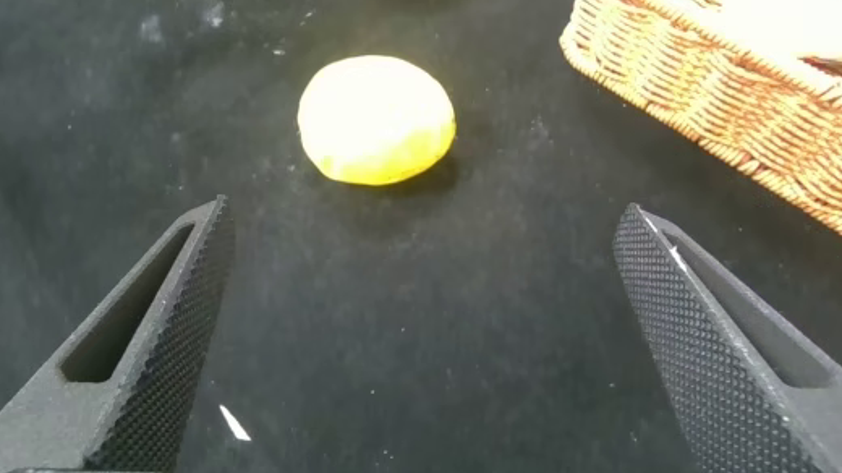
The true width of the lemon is 3.2 in.
